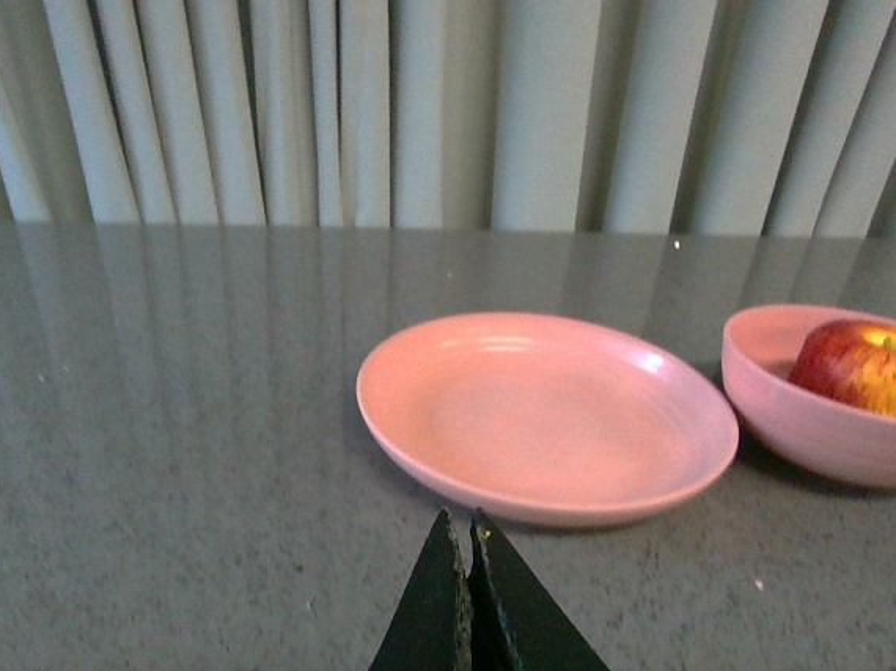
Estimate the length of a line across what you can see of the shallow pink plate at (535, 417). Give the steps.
Actual size ≈ 18.2 cm
Edge pixels: (357, 388), (734, 451)
Apparent size = sqrt((734 - 357)^2 + (451 - 388)^2) = 382 px
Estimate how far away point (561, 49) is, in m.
0.62
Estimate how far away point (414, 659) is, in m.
0.07
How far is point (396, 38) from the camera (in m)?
0.62
